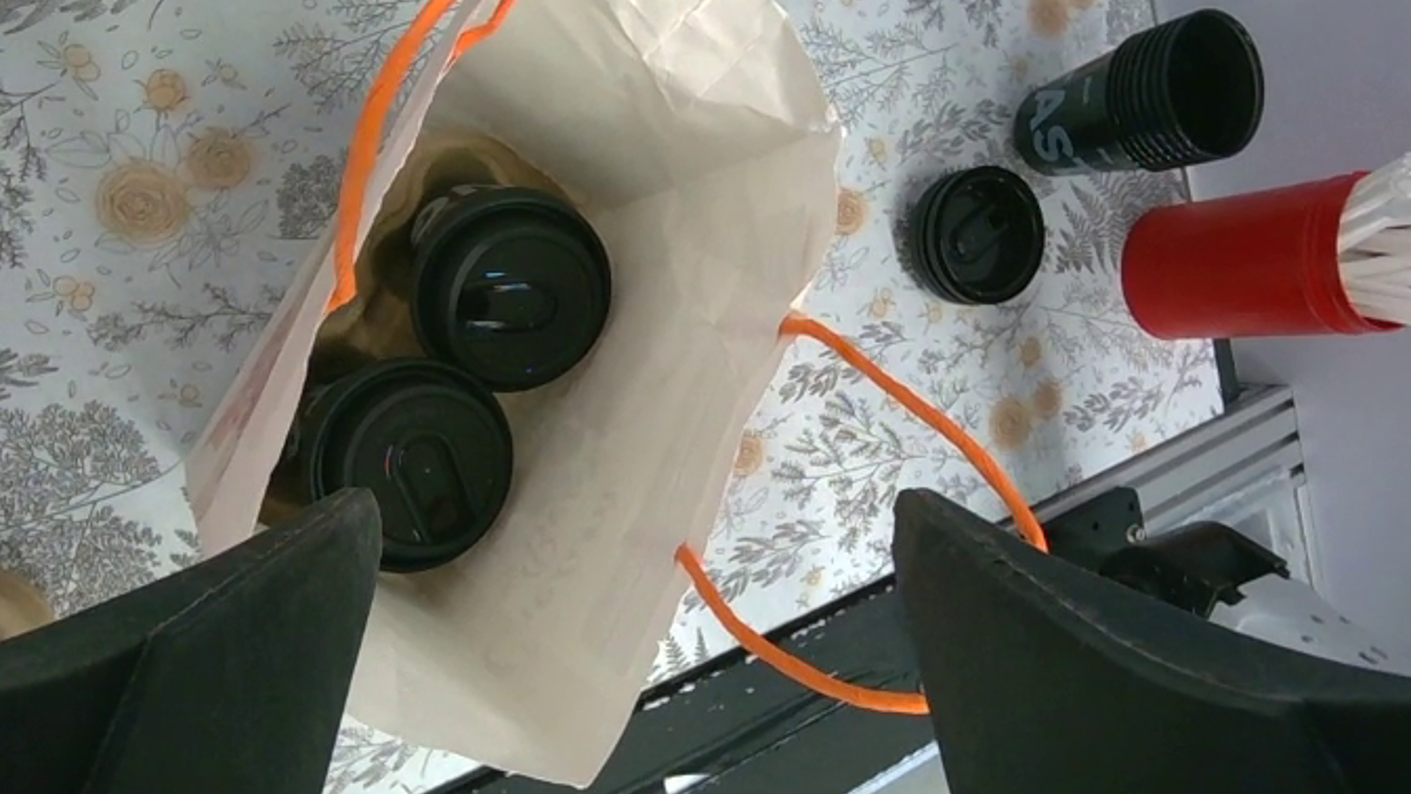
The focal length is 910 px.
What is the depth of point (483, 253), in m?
0.36
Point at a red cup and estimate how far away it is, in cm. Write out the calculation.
Position in the image: (1233, 261)
Endpoints: (1124, 295), (1339, 257)
Span in pixels = sqrt((1339 - 1124)^2 + (295 - 257)^2) = 218 px
Physical span ≈ 14.9 cm
Distance = focal length * physical span / span in pixels = 910 * 14.9 / 218 = 62.2 cm
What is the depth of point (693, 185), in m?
0.36
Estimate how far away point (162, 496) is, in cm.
43.5
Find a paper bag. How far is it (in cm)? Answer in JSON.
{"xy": [639, 78], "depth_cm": 30.9}
